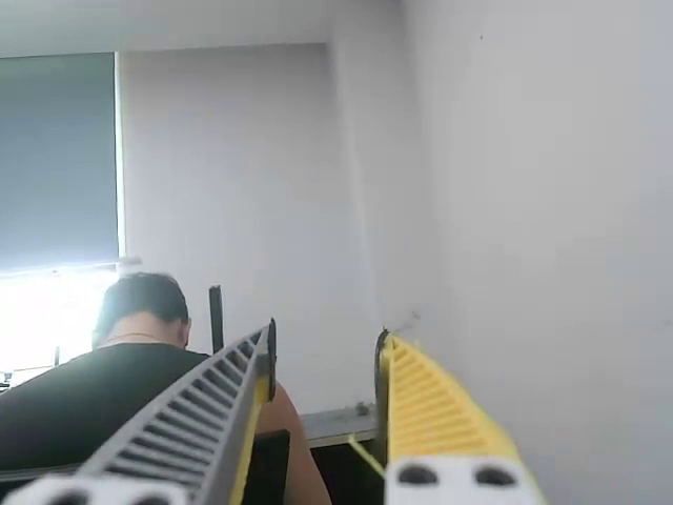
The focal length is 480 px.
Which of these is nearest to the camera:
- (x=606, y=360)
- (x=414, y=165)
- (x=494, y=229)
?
(x=606, y=360)

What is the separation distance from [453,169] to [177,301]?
1.017 meters

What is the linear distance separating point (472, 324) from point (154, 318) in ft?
3.363

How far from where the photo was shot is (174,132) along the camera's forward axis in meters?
1.902

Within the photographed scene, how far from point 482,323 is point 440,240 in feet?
1.148

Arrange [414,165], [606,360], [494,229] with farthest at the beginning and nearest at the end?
[414,165]
[494,229]
[606,360]

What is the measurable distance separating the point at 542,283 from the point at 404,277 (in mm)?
614

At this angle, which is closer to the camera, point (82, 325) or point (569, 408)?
point (569, 408)

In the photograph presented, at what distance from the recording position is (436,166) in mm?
1628

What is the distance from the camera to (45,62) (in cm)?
192.7

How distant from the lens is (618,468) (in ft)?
3.071

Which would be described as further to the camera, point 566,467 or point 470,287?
point 470,287

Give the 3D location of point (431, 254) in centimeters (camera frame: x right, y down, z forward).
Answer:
(38.3, 2.8, 169.7)

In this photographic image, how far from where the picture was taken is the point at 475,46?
1319mm

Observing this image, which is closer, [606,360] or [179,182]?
[606,360]

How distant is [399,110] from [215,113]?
28.70 inches

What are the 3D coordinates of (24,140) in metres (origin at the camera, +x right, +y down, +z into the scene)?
(-1.180, -0.417, 1.892)

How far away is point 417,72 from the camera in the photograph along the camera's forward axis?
1.711 m

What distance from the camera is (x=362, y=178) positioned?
5.690 ft

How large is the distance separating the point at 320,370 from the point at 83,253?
1.013 meters

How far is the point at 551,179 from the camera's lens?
1.056m

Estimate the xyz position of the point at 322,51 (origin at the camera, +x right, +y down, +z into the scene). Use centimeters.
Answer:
(-0.6, -79.7, 195.7)

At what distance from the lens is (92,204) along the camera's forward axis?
6.114ft
